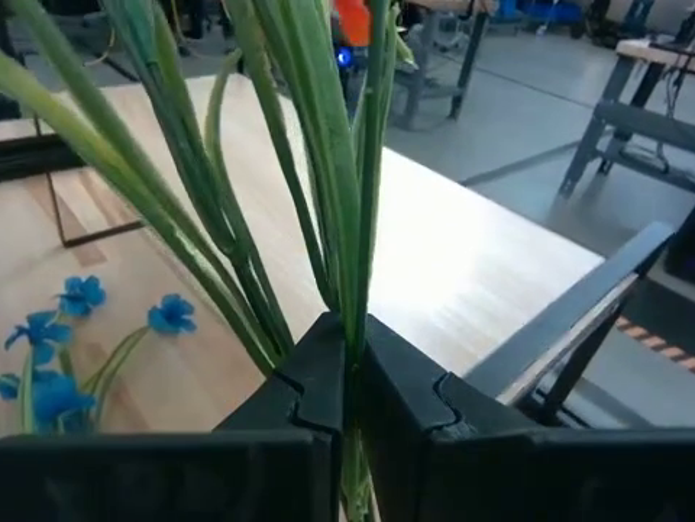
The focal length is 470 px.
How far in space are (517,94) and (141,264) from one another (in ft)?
15.173

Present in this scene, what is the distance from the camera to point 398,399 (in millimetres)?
68

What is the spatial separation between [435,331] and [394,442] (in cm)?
14.5

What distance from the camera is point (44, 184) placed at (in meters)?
0.516

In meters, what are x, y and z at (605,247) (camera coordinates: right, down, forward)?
(1.275, -0.069, 2.413)

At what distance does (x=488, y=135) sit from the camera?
11.394 ft

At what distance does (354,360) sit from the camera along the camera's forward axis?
0.093m

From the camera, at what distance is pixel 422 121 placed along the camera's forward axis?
354.0 cm

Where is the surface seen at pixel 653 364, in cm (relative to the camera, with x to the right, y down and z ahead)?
(108.3, 36.7, 173.9)

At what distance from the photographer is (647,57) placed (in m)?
2.343

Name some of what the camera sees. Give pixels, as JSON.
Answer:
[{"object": "stems", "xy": [288, 174]}]

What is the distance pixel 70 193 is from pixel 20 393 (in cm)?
28.9

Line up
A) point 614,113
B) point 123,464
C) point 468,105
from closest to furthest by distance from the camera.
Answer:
point 123,464 → point 614,113 → point 468,105

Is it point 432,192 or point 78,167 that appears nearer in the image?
point 432,192

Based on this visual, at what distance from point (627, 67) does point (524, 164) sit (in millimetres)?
794

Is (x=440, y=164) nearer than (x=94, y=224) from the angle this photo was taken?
No

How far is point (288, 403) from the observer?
65mm

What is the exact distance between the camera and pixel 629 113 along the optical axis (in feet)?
8.328
